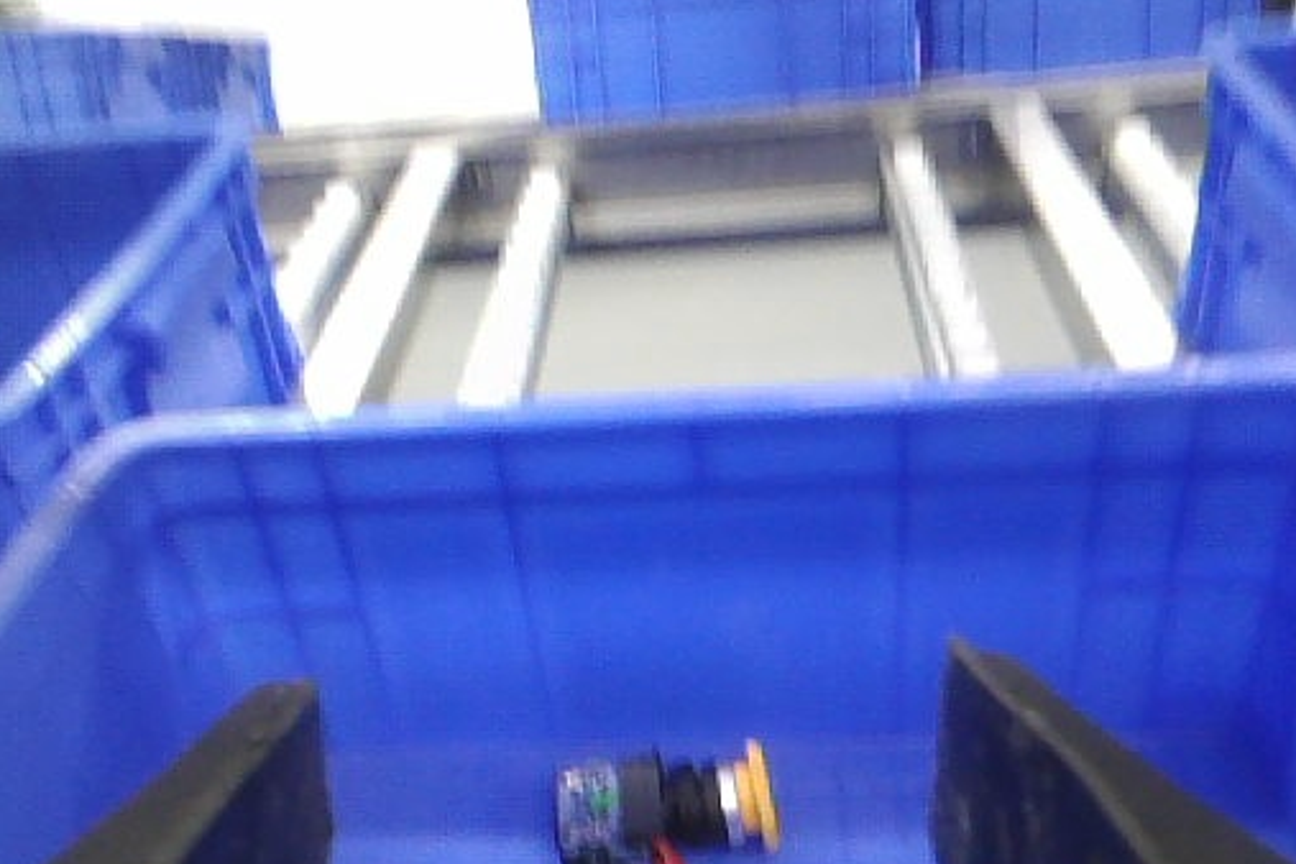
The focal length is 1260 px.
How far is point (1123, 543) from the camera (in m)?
0.445
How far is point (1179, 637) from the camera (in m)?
0.465
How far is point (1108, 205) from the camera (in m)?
1.001
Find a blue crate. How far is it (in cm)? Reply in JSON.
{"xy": [773, 34], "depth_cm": 141.1}
